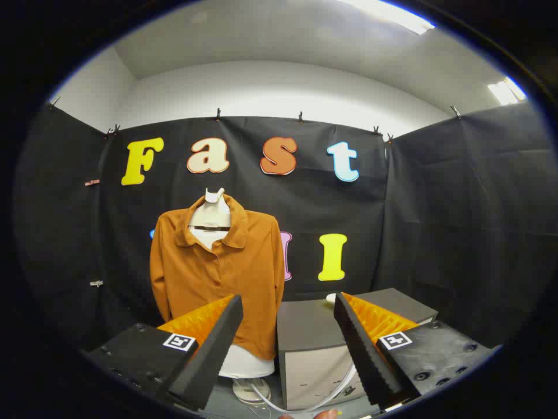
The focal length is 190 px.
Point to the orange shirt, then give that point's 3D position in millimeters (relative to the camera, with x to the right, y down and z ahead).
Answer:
(216, 273), at (-190, 217, 518)

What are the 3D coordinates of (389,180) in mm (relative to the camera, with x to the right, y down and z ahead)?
(684, -214, 1031)

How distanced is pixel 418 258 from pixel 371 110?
3.898 ft

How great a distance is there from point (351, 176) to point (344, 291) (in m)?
0.79

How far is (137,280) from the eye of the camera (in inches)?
31.16

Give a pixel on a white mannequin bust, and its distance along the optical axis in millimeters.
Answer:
(211, 224), 546 millimeters

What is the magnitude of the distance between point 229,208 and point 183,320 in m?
0.50

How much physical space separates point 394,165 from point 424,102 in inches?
49.52

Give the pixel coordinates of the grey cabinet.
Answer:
(315, 343)

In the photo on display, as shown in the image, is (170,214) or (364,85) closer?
(170,214)

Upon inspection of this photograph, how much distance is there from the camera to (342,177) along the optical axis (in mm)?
1002

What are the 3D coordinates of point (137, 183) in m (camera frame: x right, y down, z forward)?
(-0.806, -0.178, 0.851)

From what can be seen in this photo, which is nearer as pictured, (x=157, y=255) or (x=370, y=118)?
(x=157, y=255)

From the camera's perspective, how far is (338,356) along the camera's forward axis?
1.106 feet

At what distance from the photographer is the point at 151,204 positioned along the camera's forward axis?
0.86 m

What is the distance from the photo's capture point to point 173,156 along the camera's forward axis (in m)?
0.90

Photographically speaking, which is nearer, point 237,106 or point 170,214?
point 170,214

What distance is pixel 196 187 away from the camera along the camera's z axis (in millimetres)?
913

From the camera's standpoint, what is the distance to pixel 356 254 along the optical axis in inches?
39.81

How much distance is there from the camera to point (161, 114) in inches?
36.71
